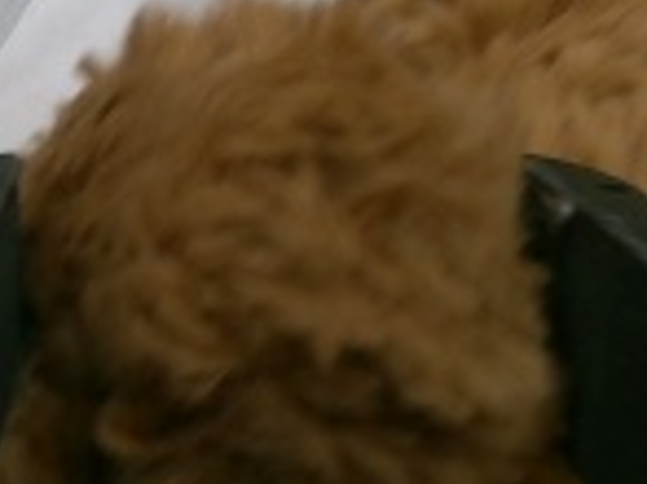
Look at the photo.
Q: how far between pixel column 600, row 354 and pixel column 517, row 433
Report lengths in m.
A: around 0.011 m
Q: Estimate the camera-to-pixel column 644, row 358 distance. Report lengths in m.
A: around 0.090 m
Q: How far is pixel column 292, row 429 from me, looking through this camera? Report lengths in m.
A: around 0.095 m
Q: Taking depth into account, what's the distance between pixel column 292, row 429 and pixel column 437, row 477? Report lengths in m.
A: around 0.015 m
